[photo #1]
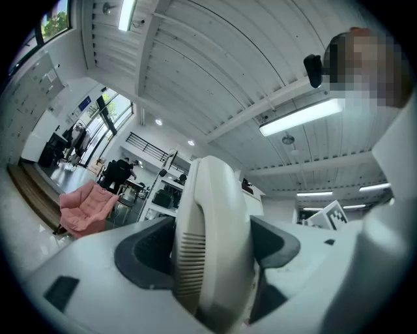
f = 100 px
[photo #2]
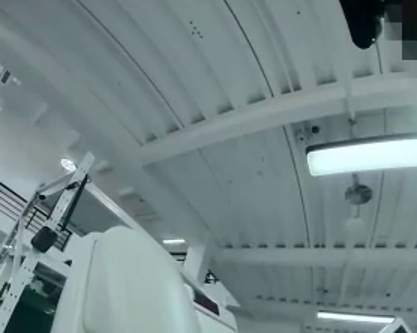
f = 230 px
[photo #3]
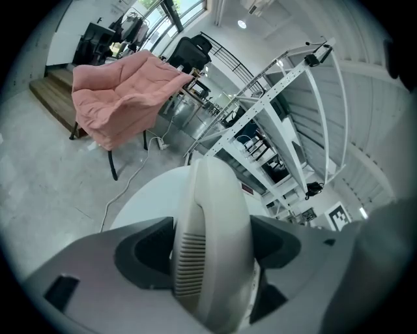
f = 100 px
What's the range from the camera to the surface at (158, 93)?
0.51m

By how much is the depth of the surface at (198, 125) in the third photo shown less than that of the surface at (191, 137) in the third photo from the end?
0.54m

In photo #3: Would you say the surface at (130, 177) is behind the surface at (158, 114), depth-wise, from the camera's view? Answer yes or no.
No

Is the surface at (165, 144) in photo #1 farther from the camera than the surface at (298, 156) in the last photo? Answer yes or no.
Yes

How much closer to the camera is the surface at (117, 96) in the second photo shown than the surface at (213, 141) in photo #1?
0.67m

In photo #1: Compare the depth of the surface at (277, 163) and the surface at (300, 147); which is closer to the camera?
The surface at (300, 147)

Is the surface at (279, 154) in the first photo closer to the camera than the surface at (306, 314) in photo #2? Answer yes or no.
Yes

